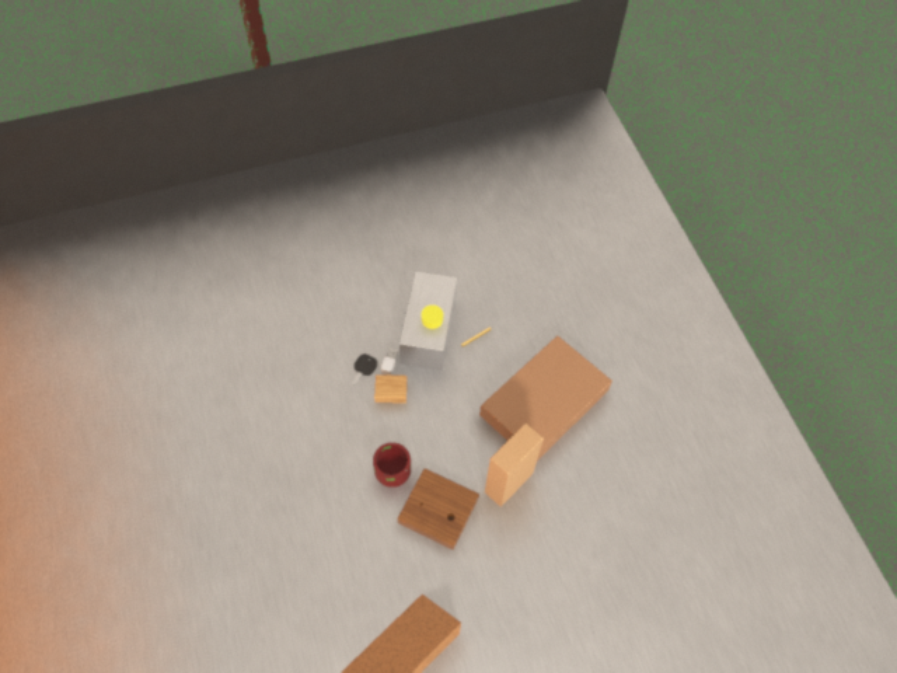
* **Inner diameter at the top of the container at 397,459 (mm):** 36
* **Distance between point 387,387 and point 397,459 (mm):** 89
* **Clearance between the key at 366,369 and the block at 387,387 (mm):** 10
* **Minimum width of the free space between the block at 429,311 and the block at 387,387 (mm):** 22
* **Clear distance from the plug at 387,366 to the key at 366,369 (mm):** 6
